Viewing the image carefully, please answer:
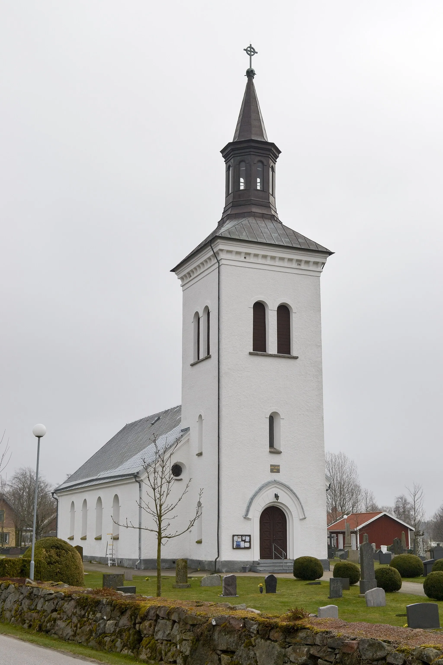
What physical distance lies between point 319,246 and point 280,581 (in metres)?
14.0

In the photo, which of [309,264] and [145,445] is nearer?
[309,264]

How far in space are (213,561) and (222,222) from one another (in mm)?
14368

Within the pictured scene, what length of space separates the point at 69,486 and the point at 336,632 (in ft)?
123

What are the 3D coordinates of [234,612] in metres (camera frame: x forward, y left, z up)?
(10.64, -0.19, -4.09)

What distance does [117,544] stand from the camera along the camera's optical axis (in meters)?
33.3

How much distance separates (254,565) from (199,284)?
1193 centimetres

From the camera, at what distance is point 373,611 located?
16.2 metres

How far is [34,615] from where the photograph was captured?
14.3 meters

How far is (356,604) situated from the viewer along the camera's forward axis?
17422 mm

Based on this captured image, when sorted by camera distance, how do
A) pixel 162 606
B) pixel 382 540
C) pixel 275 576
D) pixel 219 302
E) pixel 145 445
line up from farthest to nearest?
pixel 382 540 → pixel 145 445 → pixel 219 302 → pixel 275 576 → pixel 162 606

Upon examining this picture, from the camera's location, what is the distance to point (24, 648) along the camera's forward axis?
11836 mm

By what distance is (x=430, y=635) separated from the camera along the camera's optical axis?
852 centimetres

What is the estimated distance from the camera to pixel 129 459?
120 ft

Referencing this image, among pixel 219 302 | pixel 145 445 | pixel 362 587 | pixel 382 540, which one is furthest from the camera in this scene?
pixel 382 540

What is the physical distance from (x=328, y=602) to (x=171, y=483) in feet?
42.7

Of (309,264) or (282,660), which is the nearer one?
(282,660)

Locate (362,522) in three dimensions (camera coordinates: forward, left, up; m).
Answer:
(59.28, -11.50, -15.53)

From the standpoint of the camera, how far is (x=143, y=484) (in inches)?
1206

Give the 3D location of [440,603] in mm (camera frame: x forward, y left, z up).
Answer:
(18125, -5477, -6751)

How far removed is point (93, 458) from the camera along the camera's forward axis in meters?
47.5

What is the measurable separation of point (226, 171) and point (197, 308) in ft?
21.4

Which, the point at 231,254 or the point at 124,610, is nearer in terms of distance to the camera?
the point at 124,610
